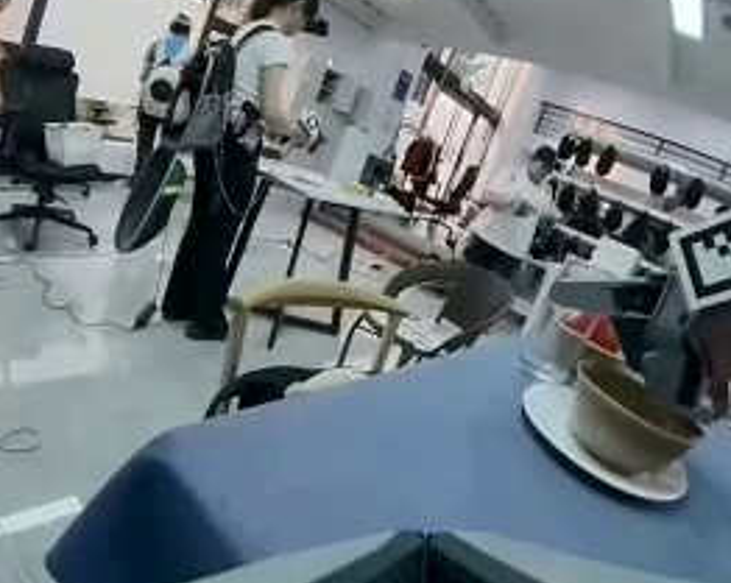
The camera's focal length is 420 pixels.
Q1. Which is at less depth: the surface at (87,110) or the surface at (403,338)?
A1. Pretty sure it's the surface at (403,338).

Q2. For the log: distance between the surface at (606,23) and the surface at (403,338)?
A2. Somewhere around 3.62 m.

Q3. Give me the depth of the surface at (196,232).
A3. It's 1.80 m away.

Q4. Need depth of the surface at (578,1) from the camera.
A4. 2.96 m.

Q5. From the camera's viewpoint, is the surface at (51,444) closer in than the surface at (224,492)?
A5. no

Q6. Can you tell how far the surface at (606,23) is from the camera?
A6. Looks like 3.07 m.

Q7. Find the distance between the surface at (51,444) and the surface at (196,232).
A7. Roughly 1.03 m in a straight line.

